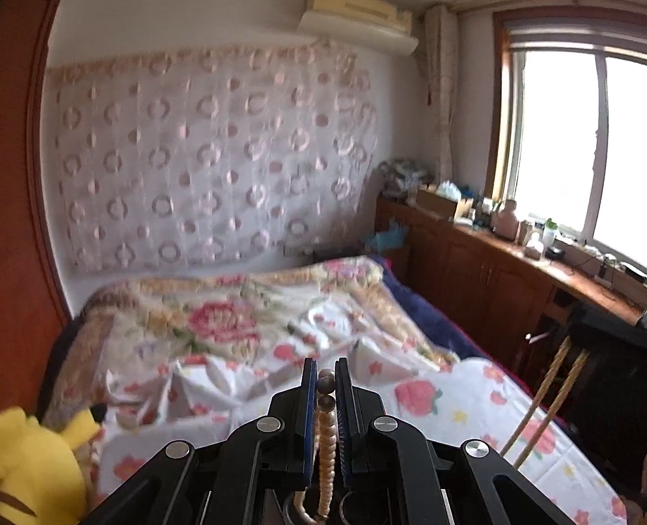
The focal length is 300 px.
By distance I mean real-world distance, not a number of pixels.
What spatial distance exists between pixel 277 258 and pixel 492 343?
5.125 ft

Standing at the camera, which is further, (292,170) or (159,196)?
(292,170)

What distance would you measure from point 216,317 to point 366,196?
157.5cm

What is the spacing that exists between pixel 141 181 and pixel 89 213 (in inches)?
17.09

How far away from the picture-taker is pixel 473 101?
1.691 meters

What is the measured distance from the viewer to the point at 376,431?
0.069 meters

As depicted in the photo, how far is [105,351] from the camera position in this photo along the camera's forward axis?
72.7 centimetres

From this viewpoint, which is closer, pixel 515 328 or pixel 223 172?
pixel 515 328

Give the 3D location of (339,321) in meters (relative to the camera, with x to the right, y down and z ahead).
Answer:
(0.060, 0.218, 1.070)

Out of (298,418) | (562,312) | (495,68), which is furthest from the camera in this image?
(495,68)

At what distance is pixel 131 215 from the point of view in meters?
1.627

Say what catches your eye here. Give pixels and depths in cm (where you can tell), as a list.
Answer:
- pearl necklace (325, 452)
- air conditioner (355, 8)
- low wooden cabinet (493, 274): 136.5 cm
- yellow plush toy (24, 484)
- circle-patterned curtain (212, 159): 172.7 cm
- flower-print bed (470, 398): 40.4 cm

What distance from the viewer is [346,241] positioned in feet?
7.544

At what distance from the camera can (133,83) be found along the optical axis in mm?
1306

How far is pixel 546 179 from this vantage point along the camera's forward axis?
1.446 metres

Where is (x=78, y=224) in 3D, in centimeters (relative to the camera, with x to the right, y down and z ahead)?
(-164.0, -31.2, 146.0)

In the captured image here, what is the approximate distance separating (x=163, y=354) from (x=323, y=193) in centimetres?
159.1

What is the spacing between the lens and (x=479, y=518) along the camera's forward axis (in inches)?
1.50
